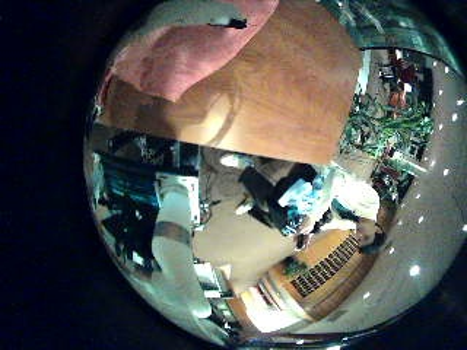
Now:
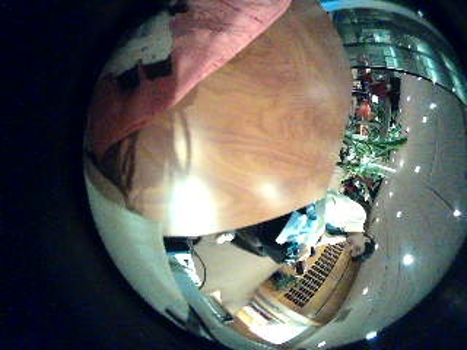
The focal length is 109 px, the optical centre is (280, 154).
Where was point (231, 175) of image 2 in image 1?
[227, 107]
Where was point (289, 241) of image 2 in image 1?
[290, 205]
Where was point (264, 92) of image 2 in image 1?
[247, 63]
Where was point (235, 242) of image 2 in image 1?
[251, 214]
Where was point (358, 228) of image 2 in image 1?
[370, 215]
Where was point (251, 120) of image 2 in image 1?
[239, 78]
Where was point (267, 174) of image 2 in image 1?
[252, 112]
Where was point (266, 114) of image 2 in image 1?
[249, 75]
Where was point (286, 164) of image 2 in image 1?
[269, 109]
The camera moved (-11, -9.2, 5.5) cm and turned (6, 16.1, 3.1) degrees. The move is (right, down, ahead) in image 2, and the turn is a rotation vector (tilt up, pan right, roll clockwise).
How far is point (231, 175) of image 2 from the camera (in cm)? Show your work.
In image 1: (227, 107)
Lens distortion: too large to triangulate
Depth: about 11.5 cm
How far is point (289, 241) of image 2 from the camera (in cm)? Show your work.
In image 1: (290, 205)
Lens distortion: too large to triangulate
Depth: about 40.0 cm
